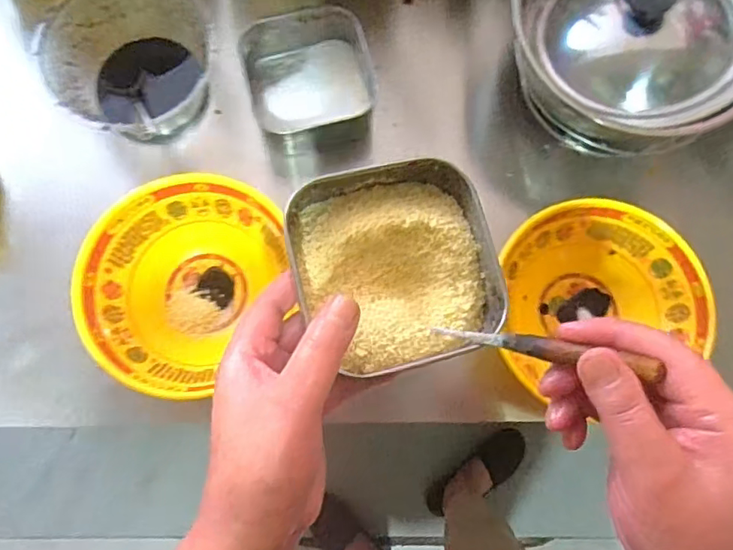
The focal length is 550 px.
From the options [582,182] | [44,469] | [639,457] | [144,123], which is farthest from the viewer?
[44,469]

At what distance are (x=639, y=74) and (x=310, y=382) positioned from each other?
0.40 m

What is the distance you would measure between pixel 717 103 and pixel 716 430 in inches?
12.71

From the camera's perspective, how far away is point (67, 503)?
1213mm

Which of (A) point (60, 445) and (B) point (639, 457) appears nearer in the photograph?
(B) point (639, 457)

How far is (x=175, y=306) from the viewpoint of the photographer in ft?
1.57

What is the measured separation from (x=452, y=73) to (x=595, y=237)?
0.995ft

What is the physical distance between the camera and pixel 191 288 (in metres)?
0.48

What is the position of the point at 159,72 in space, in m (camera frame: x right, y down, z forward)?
(-0.198, -0.193, 0.528)

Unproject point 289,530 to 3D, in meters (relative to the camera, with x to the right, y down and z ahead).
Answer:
(-0.037, 0.122, 0.264)

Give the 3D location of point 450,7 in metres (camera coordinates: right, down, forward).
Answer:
(0.097, -0.308, 0.634)

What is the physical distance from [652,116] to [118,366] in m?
0.48

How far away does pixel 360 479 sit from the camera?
1.23 m

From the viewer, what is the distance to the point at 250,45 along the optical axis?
50.2cm

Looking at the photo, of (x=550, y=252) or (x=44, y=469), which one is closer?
(x=550, y=252)

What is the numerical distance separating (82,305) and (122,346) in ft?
0.14

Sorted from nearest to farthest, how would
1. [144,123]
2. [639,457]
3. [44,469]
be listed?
[639,457] → [144,123] → [44,469]

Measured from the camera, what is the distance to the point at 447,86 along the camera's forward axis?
676 mm

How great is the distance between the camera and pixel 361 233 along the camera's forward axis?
305 millimetres

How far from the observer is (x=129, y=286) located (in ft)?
1.50

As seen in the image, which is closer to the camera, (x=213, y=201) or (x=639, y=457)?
(x=639, y=457)

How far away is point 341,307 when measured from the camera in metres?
0.27

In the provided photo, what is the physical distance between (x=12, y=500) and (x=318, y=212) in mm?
1242
